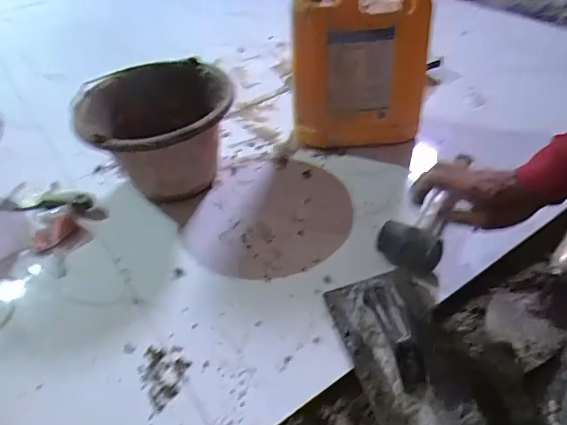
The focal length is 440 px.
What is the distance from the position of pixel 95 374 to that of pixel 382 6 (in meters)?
0.69

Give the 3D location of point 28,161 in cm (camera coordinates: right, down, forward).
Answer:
(-52.4, -10.6, 89.3)

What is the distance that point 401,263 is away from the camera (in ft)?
1.99

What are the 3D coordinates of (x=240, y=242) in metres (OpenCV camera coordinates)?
(-0.067, 0.048, 0.683)

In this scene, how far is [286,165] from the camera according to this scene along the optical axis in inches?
32.41

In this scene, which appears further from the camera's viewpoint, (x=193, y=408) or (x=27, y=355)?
(x=27, y=355)

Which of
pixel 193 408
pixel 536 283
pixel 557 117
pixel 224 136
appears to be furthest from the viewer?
pixel 557 117

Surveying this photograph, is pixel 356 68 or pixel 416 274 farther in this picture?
pixel 356 68

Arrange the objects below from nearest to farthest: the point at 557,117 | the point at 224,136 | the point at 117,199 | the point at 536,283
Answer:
the point at 536,283
the point at 117,199
the point at 224,136
the point at 557,117

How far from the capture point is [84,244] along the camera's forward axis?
0.69 metres

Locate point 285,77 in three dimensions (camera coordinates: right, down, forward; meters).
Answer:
(0.003, -0.332, 1.087)

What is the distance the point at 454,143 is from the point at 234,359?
640mm

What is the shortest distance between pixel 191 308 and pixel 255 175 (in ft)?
0.97

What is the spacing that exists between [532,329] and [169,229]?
541mm

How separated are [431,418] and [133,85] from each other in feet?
2.12

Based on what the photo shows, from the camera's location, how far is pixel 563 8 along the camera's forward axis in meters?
1.37

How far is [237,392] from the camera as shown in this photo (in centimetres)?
50.7

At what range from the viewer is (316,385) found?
509 mm

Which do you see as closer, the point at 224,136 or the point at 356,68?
the point at 356,68

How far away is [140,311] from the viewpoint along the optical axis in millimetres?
600

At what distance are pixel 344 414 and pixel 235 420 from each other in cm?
12.2

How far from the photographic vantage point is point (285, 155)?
835 millimetres

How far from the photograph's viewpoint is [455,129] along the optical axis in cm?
91.5
